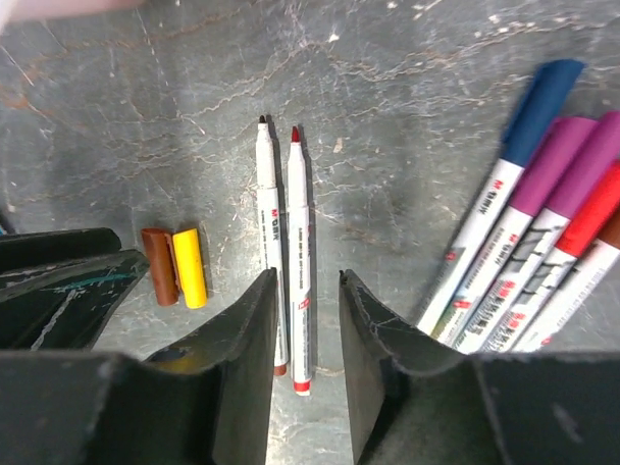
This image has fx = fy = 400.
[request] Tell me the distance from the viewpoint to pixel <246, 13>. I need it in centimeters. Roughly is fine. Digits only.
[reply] 17
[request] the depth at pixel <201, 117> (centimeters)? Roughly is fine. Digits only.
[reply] 19
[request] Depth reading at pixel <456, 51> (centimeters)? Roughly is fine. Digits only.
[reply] 16
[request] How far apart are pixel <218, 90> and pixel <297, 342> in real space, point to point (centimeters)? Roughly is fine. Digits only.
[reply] 13
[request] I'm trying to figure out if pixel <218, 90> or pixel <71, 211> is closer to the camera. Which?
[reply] pixel <218, 90>
